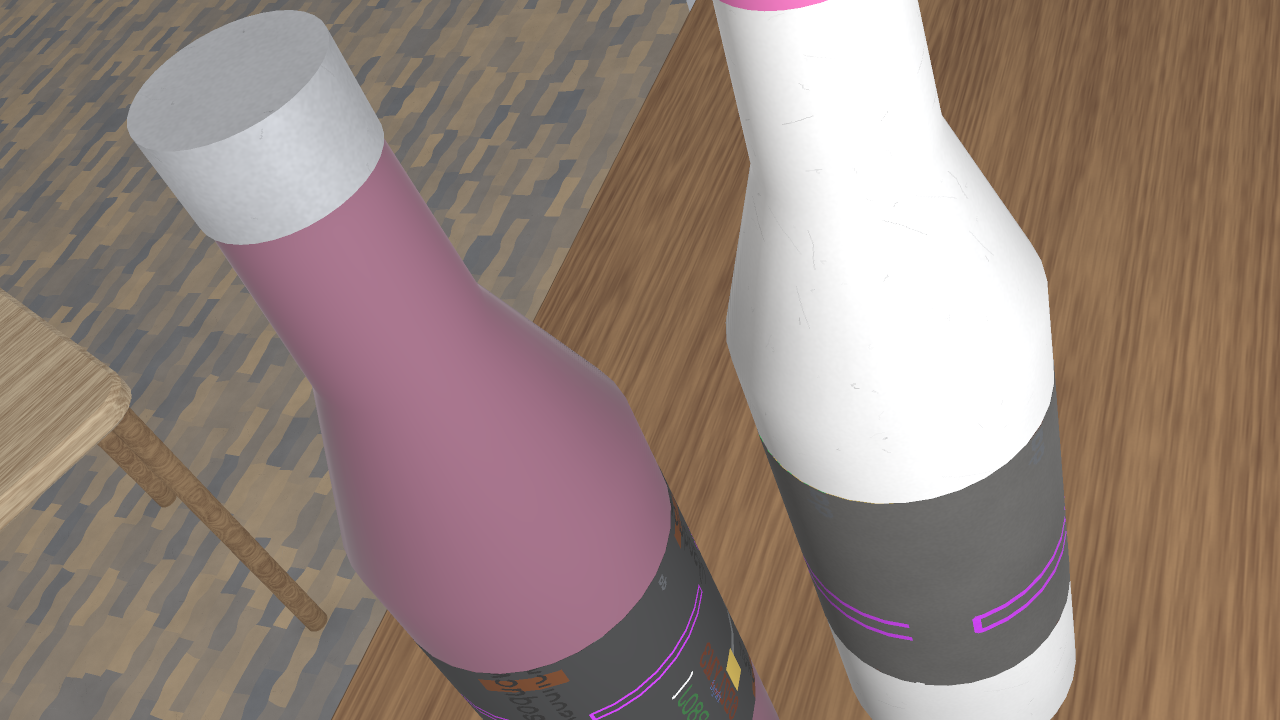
farther object (the surface at <639, 446> | the bottle at <443, 404>)	surface at <639, 446>
estimated depth of the surface at <796, 522> (cm)	26
d(the surface at <796, 522>, the bottle at <443, 404>) (cm)	10
the surface at <436, 247> → the surface at <462, 717> length (cm)	21
the surface at <139, 455>–the surface at <479, 699> distance (cm)	115
the surface at <139, 455> or the surface at <436, 247> farther away	surface at <139, 455>
greater camera distance (the surface at <1241, 610>, the surface at <479, 699>)	surface at <1241, 610>
depth at the surface at <462, 717> (cm)	36
